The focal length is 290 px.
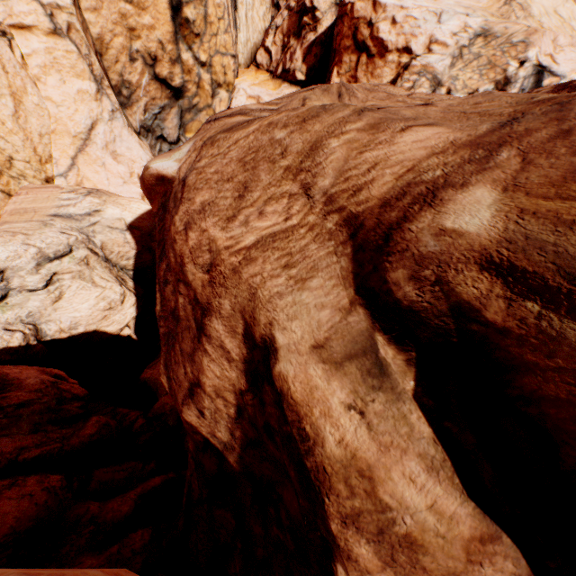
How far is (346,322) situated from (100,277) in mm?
13583

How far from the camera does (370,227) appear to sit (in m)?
4.14

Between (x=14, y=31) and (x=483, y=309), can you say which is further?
(x=14, y=31)

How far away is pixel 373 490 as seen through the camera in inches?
130

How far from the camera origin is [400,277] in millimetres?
3613

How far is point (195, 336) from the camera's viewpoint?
5.88 m

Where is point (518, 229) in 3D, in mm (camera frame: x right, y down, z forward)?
(2538, -648, 3166)

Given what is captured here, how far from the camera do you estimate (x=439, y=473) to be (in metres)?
3.32

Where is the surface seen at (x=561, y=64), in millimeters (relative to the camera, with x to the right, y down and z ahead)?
(16509, -13517, 17406)

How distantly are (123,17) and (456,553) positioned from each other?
27.4m

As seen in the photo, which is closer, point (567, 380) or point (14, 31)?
point (567, 380)

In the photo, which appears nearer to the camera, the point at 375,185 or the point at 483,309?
the point at 483,309

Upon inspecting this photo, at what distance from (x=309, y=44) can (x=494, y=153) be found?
27408 millimetres

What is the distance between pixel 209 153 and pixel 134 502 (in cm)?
986

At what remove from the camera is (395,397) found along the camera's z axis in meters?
3.77

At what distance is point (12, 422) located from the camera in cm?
815

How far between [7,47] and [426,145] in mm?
20452

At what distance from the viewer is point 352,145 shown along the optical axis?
4758 mm

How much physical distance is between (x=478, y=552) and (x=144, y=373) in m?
15.7

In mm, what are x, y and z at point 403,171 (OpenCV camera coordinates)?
(1725, -1739, 4297)

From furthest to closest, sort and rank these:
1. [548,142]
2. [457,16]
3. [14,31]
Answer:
[457,16], [14,31], [548,142]

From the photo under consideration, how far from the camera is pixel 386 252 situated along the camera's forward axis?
3.84 m

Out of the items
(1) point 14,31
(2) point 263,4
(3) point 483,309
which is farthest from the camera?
(2) point 263,4
